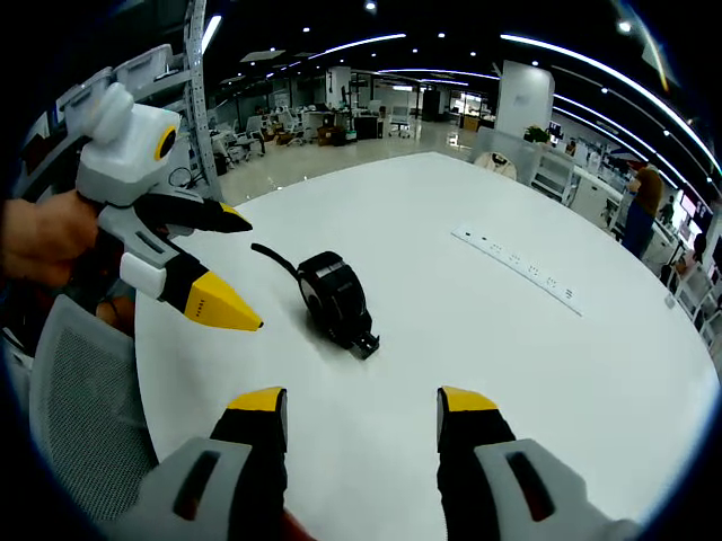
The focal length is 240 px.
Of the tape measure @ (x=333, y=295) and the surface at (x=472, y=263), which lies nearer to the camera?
The tape measure @ (x=333, y=295).
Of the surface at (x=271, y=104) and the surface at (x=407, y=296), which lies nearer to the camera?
The surface at (x=407, y=296).
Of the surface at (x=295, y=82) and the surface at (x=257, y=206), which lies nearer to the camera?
The surface at (x=257, y=206).
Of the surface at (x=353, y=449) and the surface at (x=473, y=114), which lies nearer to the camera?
The surface at (x=353, y=449).
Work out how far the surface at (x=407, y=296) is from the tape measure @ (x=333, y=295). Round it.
Around 0.12 m.
